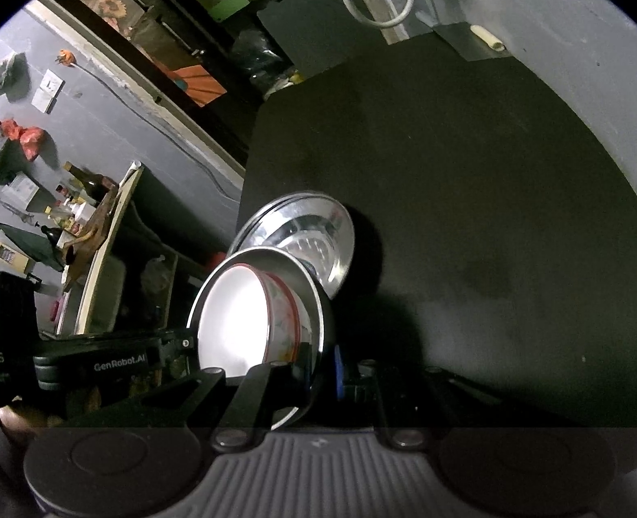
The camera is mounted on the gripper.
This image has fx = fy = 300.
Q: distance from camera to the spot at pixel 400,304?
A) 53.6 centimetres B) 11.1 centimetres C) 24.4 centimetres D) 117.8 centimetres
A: C)
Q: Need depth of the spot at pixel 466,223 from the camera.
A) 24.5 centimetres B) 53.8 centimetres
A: A)
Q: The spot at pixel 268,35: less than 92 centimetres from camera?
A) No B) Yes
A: A)
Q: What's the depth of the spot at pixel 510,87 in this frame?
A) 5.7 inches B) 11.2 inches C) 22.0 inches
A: B)
